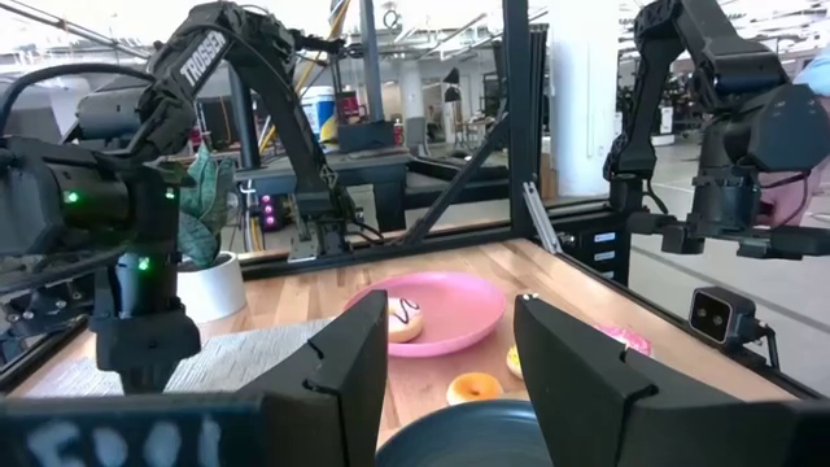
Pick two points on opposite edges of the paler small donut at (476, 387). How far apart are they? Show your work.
Actual size ≈ 4.4 cm
Edge pixels: (448, 391), (498, 383)
Apparent size = √((498 - 448)² + (391 - 383)²) = 51 px
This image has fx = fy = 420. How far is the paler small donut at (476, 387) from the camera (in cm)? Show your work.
Depth = focal length · actual size / apparent size = 420 · 4.4 / 51 = 36.2 cm
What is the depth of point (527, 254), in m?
0.690
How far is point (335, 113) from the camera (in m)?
1.182
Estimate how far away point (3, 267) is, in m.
0.242
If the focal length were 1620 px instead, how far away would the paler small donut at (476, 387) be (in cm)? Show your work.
Depth = focal length · actual size / apparent size = 1620 · 4.4 / 51 = 139.8 cm
